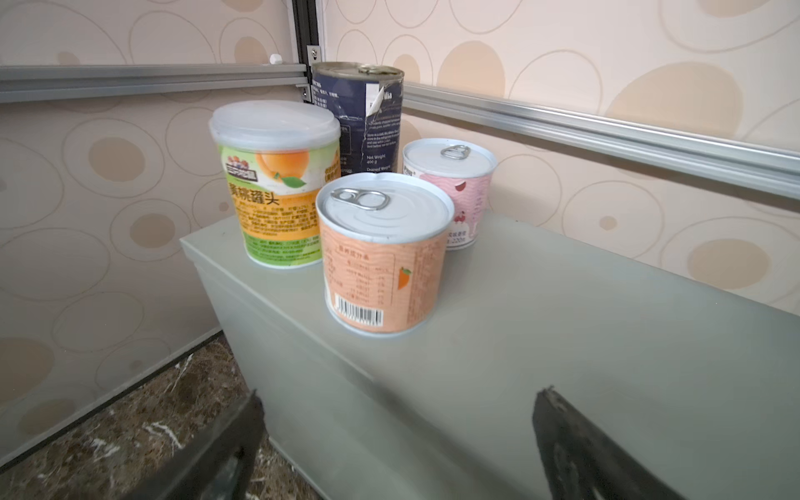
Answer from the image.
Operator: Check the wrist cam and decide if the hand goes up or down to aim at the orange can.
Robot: up
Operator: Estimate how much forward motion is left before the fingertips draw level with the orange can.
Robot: 2.0 inches
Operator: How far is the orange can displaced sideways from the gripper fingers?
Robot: left by 0.2 inches
